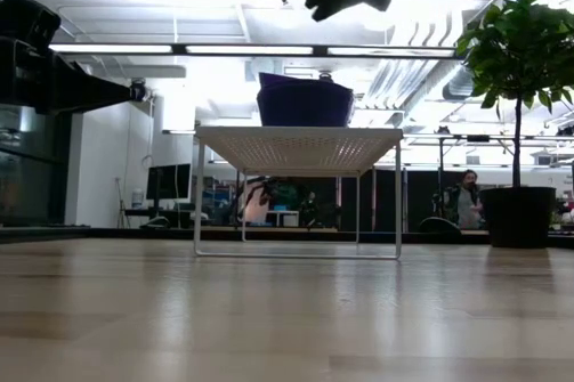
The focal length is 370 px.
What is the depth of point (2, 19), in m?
0.369
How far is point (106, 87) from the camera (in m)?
0.398
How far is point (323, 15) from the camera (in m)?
0.468
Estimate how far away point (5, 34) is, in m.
0.315
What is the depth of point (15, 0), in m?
0.369
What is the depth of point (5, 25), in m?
0.370
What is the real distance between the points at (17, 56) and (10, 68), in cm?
7.2
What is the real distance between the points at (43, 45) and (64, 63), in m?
0.066
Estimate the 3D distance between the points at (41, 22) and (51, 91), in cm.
8.3
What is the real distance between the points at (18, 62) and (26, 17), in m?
0.045
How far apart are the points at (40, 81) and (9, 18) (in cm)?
7.4
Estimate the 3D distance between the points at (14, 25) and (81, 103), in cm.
9.4
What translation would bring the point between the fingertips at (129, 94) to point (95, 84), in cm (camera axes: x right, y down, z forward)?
-2.3, -0.2, -2.9
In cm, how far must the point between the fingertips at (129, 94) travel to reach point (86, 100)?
4.7
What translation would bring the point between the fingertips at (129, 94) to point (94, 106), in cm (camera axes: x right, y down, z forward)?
-4.5, 1.2, 0.9
